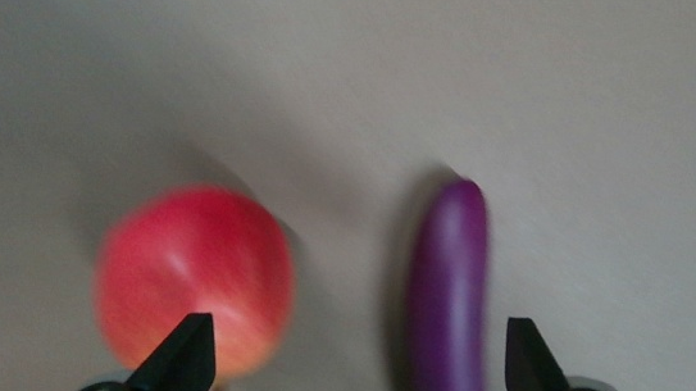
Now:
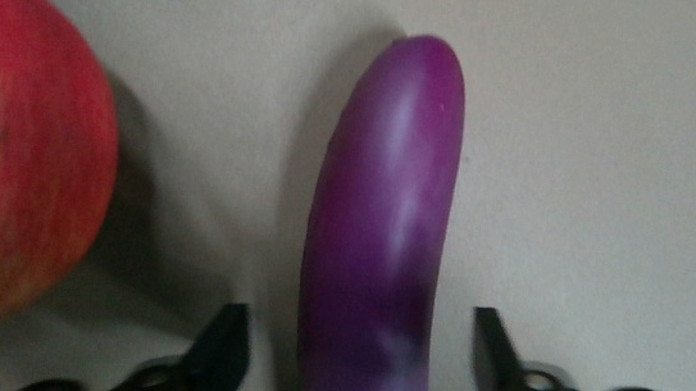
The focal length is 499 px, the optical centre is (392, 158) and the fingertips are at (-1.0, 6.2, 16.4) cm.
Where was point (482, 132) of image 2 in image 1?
[505, 222]
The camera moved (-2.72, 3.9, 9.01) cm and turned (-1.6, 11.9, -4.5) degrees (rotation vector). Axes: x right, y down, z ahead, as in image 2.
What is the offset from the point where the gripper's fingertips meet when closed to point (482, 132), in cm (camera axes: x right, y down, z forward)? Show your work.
Match in image 1: (505, 222)
Lens distortion: small
Corrected for the turn = (505, 222) rotated by (1.6, -11.9, 4.5) degrees = (395, 211)
Parallax in x = 395 - 482 = -87 px
Pixels from centre = 395 - 392 = 3 px
Depth = (focal length * move right - pixels from centre * move ahead) / parallax = (499 * (-2.72) - 3 * 9.01) / (-87) = (-1357.28 - 27.03) / (-87) = -1384.31 / (-87) = 15.9 cm
Right of the camera = (x - centre x) * depth / focal length = (482 - 392) * 15.9 / 499 = 2.9 cm
Down from the camera = (y - centre y) * depth / focal length = (132 - 158) * 15.9 / 499 = -0.8 cm
From the fingertips = (right, down, depth) - fingertips = (2.9, -0.8, 15.9) - (-1.0, 6.2, 16.4) = (3.9, -7.0, -0.5) cm
If I closed now, would that point be between the fingertips? no
